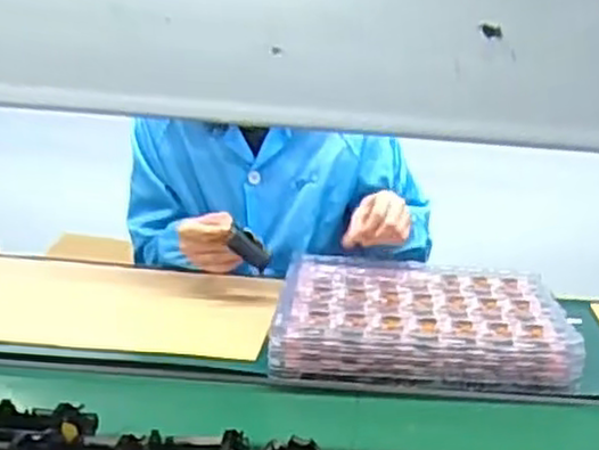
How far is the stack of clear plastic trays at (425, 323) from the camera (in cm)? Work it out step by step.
Opposite edges: (269, 327), (585, 343)
Physical span: about 42.6 cm
Span in pixels = sqrt((585 - 269)^2 + (343 - 327)^2) = 316 px
Focal length: about 810 px
Depth = focal length * physical span / span in pixels = 810 * 42.6 / 316 = 109.2 cm
